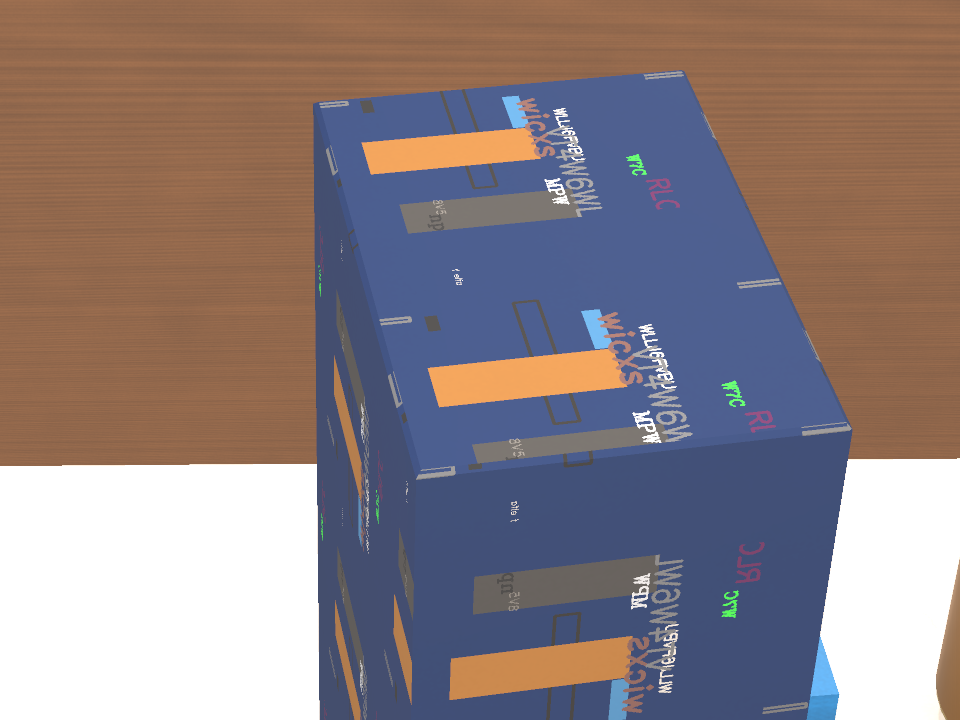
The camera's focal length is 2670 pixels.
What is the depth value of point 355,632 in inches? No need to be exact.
roughly 17in

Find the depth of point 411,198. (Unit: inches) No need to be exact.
roughly 16in

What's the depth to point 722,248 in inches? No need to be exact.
roughly 16in

